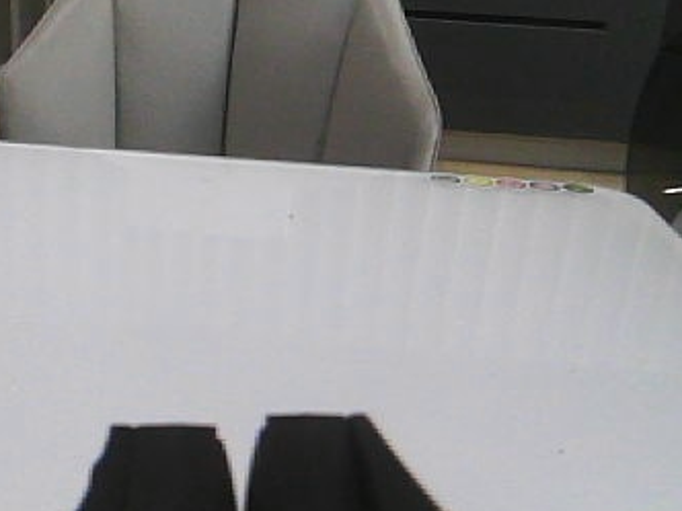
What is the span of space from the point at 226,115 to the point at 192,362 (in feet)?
2.185

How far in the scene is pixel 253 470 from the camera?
0.121 metres

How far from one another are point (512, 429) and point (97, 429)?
20.6cm

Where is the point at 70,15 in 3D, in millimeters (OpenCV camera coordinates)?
(-297, -266, 1086)

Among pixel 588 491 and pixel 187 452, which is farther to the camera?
pixel 588 491

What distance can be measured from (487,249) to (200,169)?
0.831 feet

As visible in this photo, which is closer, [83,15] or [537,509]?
[537,509]

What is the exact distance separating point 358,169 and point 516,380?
14.03 inches

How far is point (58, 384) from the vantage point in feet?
1.669

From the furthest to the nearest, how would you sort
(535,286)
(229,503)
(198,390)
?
(535,286) → (198,390) → (229,503)

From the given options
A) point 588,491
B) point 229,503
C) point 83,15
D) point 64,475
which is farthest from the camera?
point 83,15

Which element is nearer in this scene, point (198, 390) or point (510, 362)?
point (198, 390)

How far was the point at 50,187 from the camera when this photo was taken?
773 mm

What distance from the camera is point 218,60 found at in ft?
3.814

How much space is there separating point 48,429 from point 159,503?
38.5cm

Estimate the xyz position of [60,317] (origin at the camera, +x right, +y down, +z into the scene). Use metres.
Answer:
(-0.162, 0.036, 0.574)

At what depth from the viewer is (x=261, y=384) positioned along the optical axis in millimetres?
532

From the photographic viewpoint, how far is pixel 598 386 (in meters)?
0.576

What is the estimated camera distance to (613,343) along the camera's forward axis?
0.626 meters

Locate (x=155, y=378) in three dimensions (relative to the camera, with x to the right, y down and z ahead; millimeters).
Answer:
(-97, 65, 525)

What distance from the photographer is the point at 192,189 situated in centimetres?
80.0

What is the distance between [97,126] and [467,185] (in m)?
0.460

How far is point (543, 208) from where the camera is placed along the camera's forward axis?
842 mm
